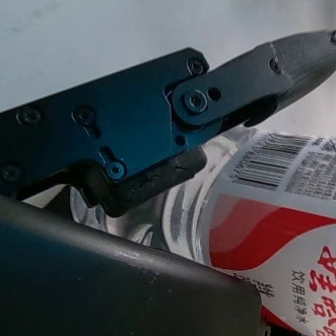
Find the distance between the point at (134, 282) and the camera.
It's 6.3 cm away.

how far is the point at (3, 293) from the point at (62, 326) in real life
Straight line: 0.9 cm.

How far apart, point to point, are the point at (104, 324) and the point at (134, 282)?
About 0.7 cm.

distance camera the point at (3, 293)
Close to 5.4 cm.

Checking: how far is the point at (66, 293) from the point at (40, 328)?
Roughly 0.5 cm.

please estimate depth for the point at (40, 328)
Depth: 5.6 cm.

